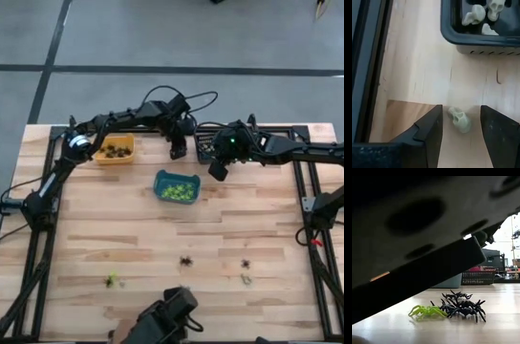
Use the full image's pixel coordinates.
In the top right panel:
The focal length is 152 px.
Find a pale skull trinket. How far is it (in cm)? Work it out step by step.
Position in the image: (460, 119)
Edge pixels: (450, 107), (469, 130)
Size in the image = sqrt((469 - 450)^2 + (130 - 107)^2) = 30 px
Actual size ≈ 2.2 cm
Depth = focal length * actual size / size in the image = 152 * 2.2 / 30 = 11.1 cm
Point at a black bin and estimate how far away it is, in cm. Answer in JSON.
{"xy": [508, 39], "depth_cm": 6.7}
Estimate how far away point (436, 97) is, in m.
0.113
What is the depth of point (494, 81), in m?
0.118
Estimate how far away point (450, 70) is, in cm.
11.7
